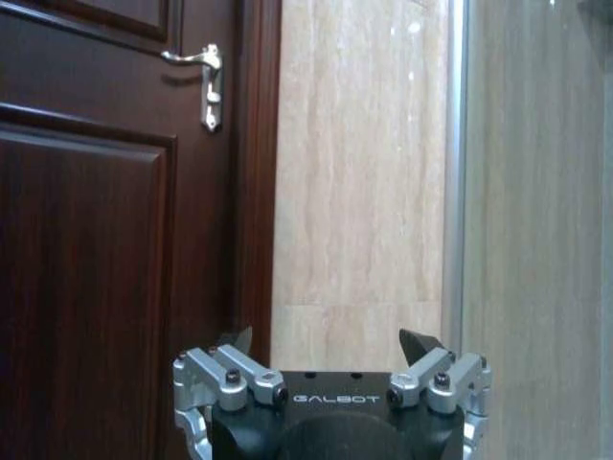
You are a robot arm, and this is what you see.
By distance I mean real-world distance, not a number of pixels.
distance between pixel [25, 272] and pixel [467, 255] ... 102.7 cm.
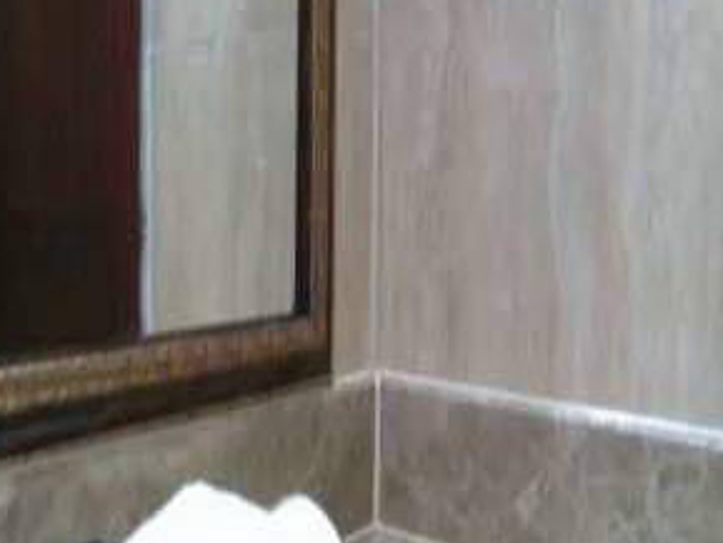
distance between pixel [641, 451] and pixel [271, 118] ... 47.9 cm.
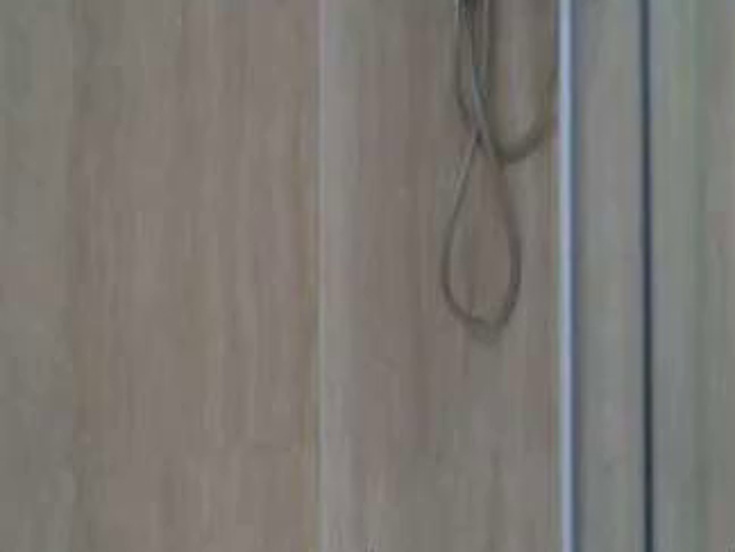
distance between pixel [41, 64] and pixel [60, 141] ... 8.0 cm.
